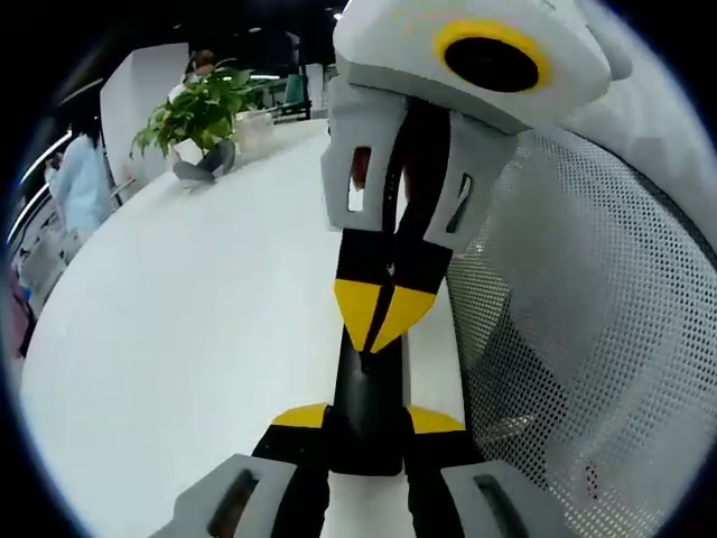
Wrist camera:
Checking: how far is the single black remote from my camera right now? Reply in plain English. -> Looks like 12.8 centimeters.
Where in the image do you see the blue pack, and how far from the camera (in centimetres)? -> I can't find the blue pack in this picture.
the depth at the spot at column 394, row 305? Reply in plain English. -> It's roughly 12.0 centimeters from the lens.
